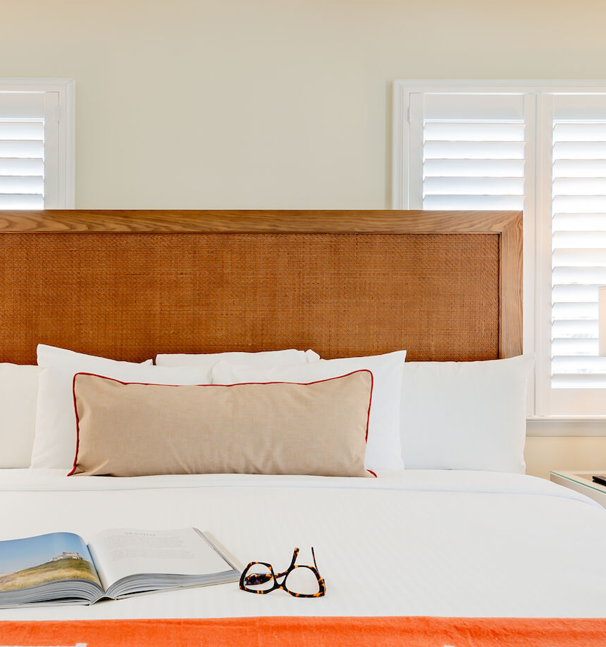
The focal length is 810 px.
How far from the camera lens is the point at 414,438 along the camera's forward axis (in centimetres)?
265

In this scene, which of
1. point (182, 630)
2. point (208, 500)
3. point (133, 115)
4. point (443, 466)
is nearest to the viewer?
point (182, 630)

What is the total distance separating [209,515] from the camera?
1.81 metres

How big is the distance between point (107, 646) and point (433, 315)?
86.5 inches

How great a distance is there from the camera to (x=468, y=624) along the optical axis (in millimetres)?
1113

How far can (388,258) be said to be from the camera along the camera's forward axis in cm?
303

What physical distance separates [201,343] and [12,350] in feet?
2.27

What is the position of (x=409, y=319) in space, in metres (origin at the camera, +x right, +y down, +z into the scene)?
(0.39, -0.01, 3.02)

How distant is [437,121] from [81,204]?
142cm

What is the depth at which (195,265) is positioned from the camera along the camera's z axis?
2.97 meters

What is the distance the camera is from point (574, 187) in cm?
323

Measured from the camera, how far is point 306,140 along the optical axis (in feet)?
10.4

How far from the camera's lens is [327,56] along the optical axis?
10.5 feet

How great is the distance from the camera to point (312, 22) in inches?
126

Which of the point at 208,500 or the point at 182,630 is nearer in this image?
the point at 182,630

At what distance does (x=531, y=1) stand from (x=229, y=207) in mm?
1425

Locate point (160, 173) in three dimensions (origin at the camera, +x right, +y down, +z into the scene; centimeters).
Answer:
(-56, -58, 313)

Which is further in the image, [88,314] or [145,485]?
[88,314]

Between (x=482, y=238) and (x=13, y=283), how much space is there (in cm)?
176

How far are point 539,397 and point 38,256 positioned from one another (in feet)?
6.53

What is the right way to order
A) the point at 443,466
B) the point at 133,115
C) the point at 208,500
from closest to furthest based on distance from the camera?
the point at 208,500, the point at 443,466, the point at 133,115

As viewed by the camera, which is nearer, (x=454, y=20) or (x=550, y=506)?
(x=550, y=506)

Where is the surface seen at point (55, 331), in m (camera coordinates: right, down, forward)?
(-0.91, 0.03, 2.91)
